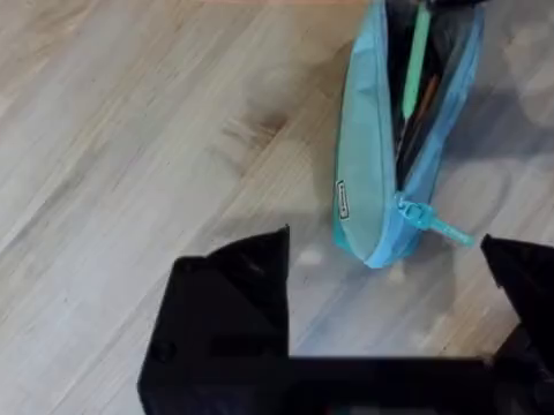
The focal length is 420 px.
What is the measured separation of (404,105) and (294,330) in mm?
225

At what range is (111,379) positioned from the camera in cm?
40.7

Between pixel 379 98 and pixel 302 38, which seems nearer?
pixel 379 98

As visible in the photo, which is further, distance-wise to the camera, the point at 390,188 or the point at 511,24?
the point at 511,24

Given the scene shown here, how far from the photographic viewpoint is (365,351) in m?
0.391

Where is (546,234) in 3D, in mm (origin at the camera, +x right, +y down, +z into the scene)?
(254, 26, 387)

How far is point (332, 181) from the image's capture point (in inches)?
15.98

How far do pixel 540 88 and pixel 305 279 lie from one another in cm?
29.3

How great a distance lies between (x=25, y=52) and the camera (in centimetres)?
44.1

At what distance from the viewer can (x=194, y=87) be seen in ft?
1.392

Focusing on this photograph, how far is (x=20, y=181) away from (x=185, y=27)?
0.227 meters

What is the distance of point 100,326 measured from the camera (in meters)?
0.412

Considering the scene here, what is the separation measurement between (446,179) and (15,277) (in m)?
0.431

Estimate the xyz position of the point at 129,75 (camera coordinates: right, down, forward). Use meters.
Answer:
(-0.148, -0.133, 0.431)

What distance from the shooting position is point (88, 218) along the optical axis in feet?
1.383

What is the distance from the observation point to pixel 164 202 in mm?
417

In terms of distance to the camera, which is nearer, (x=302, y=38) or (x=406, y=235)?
(x=406, y=235)
